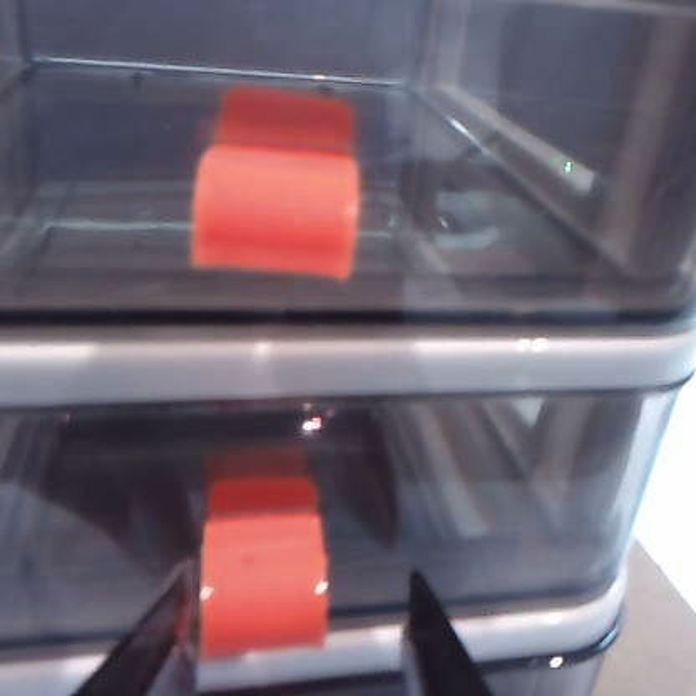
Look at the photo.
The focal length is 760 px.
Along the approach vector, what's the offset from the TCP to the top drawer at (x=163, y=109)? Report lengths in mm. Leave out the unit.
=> 20
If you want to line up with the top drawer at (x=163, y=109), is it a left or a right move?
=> left
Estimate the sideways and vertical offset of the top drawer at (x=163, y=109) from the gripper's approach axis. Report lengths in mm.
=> left by 15, up by 56
